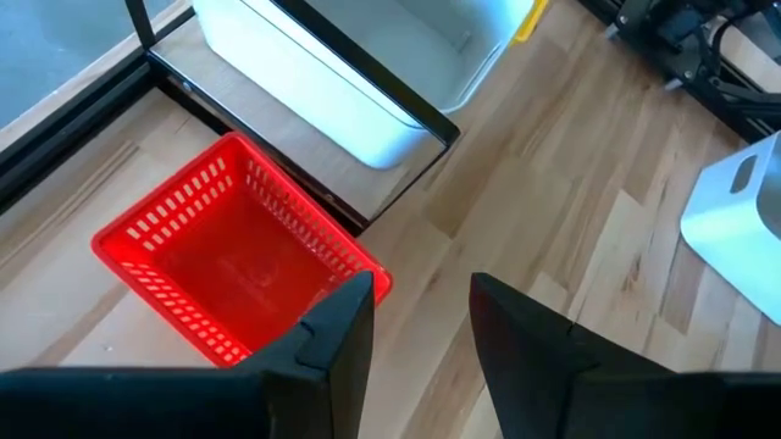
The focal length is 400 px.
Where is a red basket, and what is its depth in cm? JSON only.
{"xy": [226, 248], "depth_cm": 29.8}
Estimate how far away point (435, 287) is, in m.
0.34
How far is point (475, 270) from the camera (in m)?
0.36
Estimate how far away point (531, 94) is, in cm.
43.2
